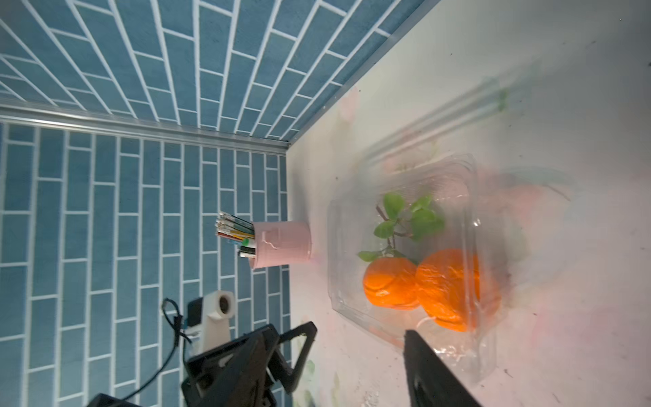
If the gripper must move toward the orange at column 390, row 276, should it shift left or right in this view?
right
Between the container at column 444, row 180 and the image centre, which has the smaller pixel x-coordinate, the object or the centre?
the centre
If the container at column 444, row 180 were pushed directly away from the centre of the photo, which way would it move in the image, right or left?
right
